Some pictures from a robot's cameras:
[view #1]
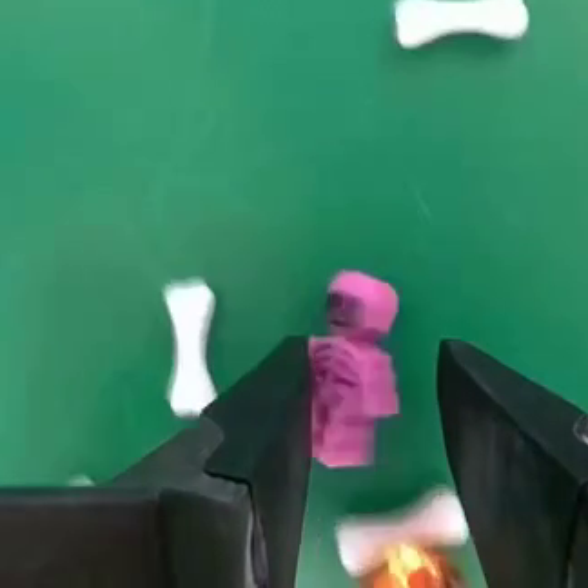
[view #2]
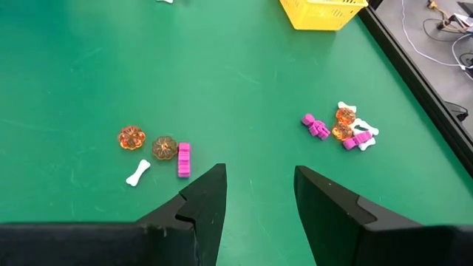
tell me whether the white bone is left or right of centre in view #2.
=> left
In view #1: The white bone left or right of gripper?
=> right
